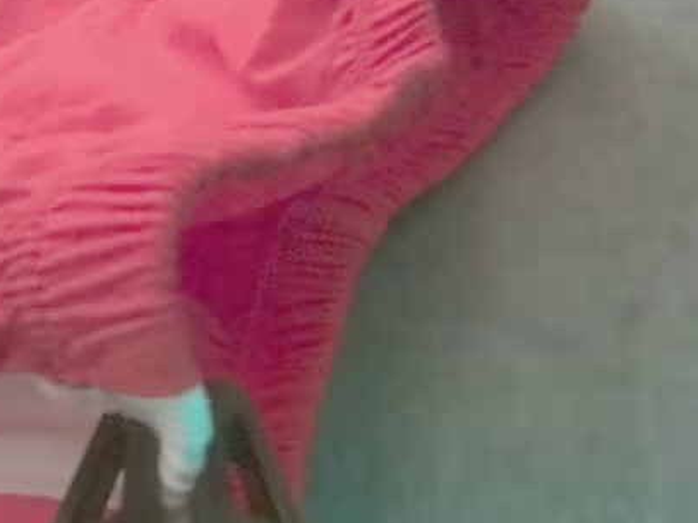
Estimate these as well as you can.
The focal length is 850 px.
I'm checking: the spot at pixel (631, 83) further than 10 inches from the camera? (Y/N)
N
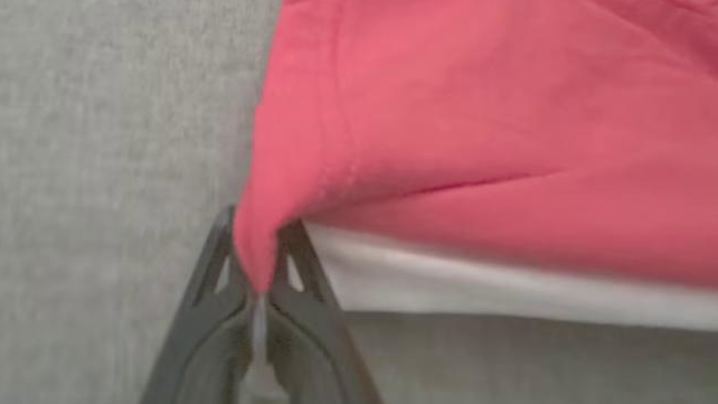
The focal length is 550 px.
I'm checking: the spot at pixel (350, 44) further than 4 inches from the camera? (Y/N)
Y
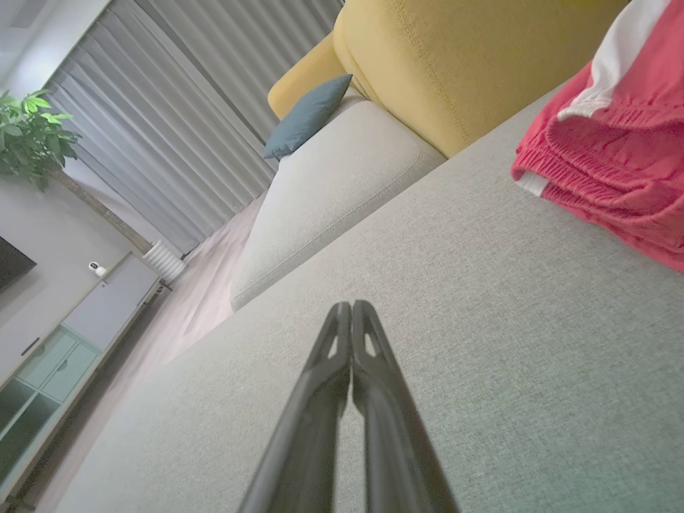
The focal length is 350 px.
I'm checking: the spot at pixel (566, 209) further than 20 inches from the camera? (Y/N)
N
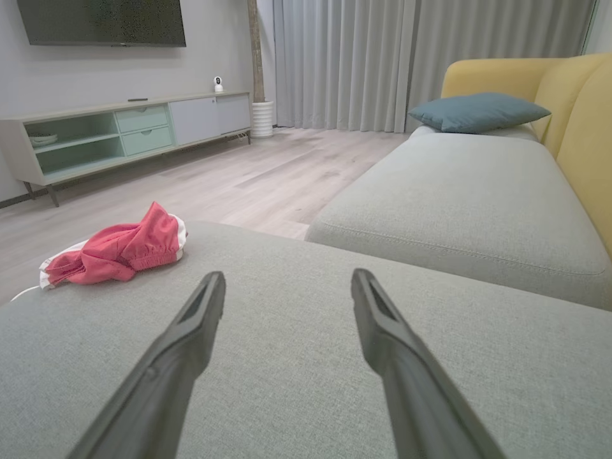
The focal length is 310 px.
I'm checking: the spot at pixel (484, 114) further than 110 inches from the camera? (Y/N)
N
